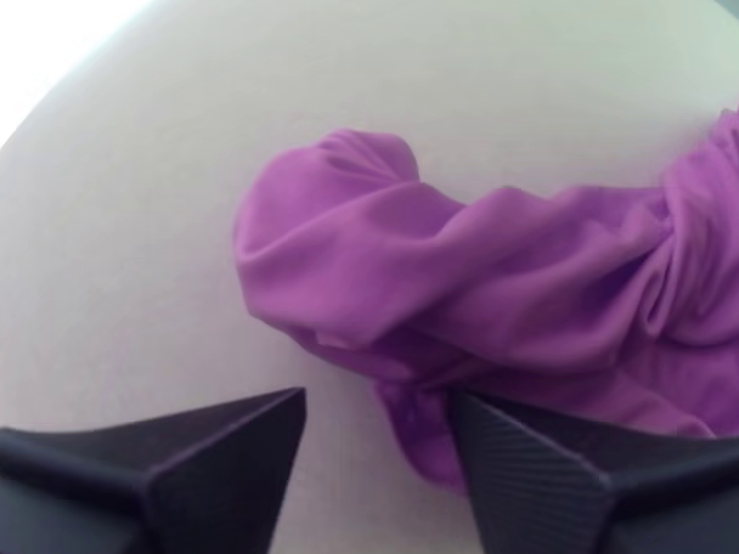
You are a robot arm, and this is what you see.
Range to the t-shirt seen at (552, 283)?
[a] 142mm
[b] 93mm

[b] 93mm

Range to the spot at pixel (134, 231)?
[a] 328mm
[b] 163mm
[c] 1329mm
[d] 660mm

[b] 163mm

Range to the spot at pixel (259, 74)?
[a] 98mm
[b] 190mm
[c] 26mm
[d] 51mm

[b] 190mm

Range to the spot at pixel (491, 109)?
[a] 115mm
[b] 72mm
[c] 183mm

[c] 183mm

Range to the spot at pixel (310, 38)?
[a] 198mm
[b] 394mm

[a] 198mm

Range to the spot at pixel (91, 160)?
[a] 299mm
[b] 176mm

[b] 176mm

